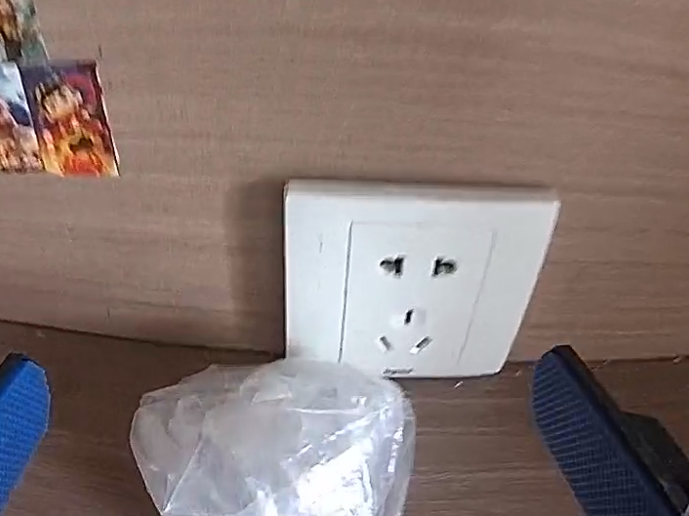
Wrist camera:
To grasp the white wall socket at [401, 283], what opening width is needed?
~8.3cm
What is the distance between the camera and the white wall socket at [401, 283]?
~19.1cm
